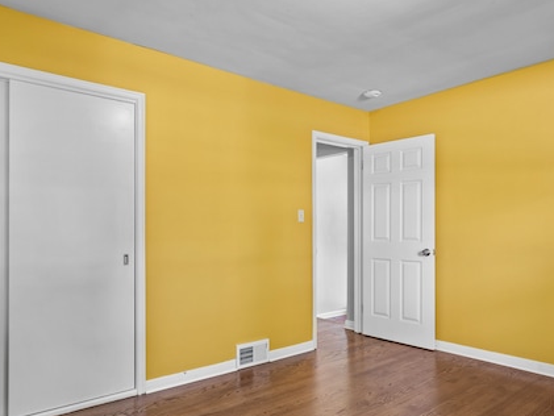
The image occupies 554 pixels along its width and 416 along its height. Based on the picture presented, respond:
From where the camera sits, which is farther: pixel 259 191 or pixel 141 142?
pixel 259 191

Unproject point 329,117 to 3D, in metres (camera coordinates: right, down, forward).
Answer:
(0.55, -0.95, 4.44)

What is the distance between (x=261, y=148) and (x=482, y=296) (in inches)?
97.2

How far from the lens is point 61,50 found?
8.85 feet

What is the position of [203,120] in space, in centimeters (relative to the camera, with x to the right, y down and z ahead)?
(-62, -72, 339)

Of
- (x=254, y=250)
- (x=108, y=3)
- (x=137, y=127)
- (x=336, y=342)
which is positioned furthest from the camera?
(x=336, y=342)

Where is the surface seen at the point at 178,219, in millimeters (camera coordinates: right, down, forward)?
(-787, 92, 3182)

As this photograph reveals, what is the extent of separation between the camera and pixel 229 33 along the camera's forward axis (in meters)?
2.89

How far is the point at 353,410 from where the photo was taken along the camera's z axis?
2711 millimetres

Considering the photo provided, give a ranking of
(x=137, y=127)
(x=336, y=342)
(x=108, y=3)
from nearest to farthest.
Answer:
(x=108, y=3)
(x=137, y=127)
(x=336, y=342)

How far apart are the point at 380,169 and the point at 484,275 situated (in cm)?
150

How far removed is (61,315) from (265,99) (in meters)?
2.51

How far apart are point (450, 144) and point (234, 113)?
2.15 meters

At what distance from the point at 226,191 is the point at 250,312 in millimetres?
1107

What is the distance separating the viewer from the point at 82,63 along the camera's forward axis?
278 centimetres

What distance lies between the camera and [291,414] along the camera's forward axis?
2.63m

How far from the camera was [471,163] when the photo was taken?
13.1 feet

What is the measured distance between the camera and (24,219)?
2.48 m

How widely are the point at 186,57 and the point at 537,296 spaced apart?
349cm

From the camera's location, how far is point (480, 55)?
3405 millimetres

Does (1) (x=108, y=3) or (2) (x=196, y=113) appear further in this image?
(2) (x=196, y=113)

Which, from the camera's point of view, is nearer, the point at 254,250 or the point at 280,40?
the point at 280,40

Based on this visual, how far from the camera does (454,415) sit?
266 cm
